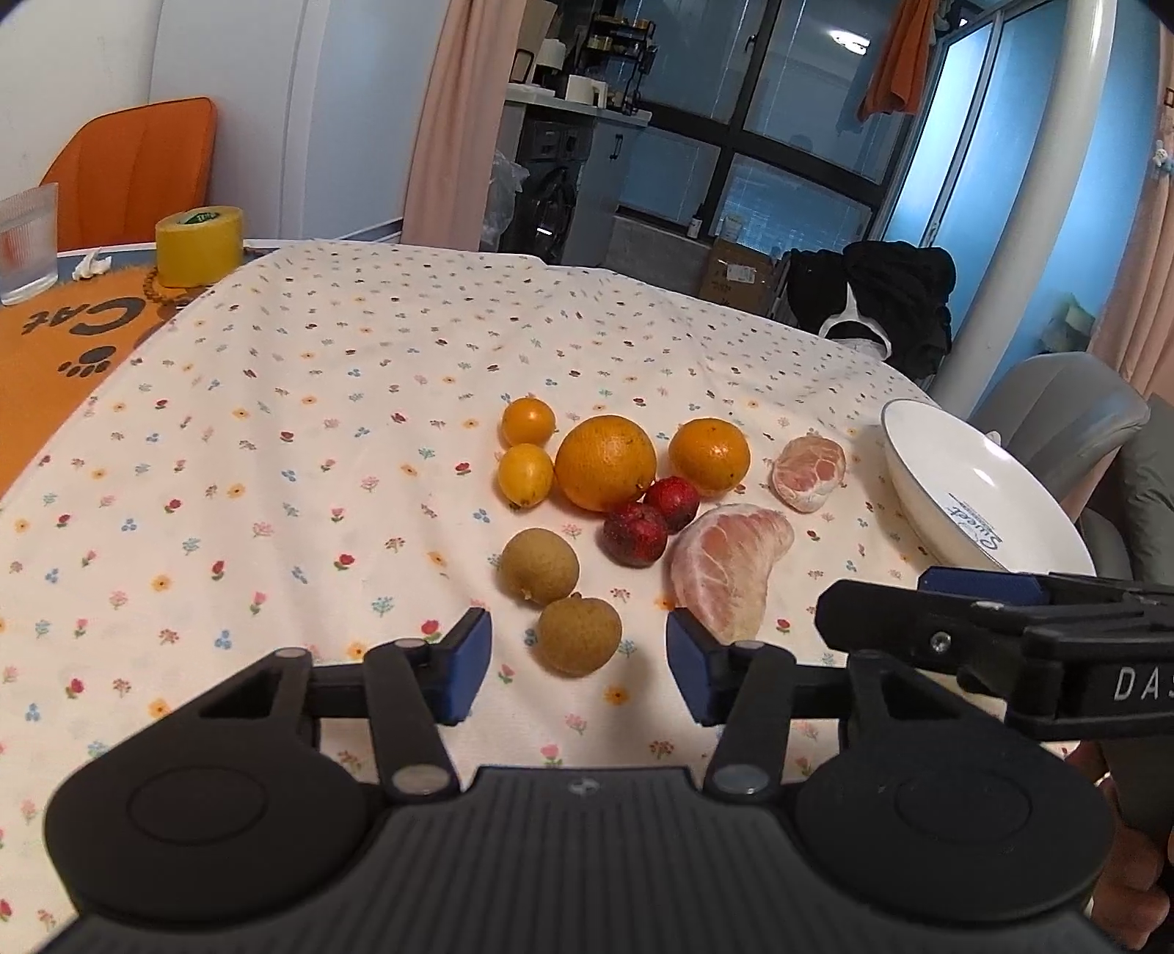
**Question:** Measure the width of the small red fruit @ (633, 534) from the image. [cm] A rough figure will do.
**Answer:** Approximately 3 cm.

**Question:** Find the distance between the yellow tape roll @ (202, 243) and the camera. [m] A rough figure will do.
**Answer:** Roughly 0.32 m.

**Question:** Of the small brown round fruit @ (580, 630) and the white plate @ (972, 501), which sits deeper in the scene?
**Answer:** My answer is the white plate.

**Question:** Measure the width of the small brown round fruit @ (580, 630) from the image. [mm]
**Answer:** My estimate is 27 mm.

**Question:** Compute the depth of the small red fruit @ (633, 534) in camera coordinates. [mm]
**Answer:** Roughly 212 mm.

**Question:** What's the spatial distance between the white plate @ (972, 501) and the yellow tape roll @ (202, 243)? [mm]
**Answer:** Roughly 627 mm.

